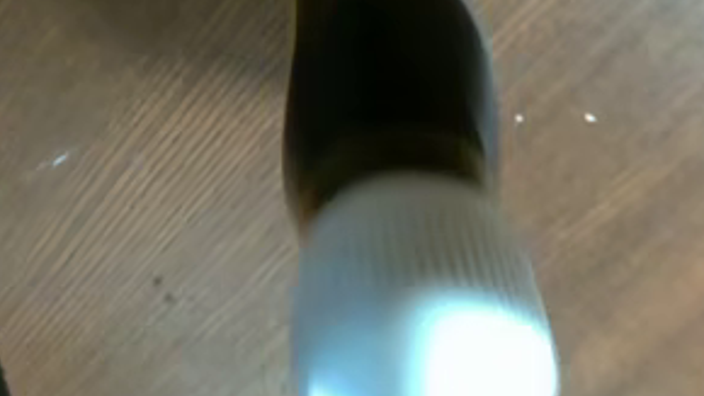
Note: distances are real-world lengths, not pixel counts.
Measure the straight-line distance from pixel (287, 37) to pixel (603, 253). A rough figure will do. 0.11 metres
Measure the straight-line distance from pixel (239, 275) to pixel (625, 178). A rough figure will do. 0.11 metres
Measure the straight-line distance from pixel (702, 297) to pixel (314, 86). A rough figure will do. 0.17 metres
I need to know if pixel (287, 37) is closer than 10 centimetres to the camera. no
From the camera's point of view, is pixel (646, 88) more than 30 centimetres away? no
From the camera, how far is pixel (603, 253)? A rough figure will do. 0.23 metres
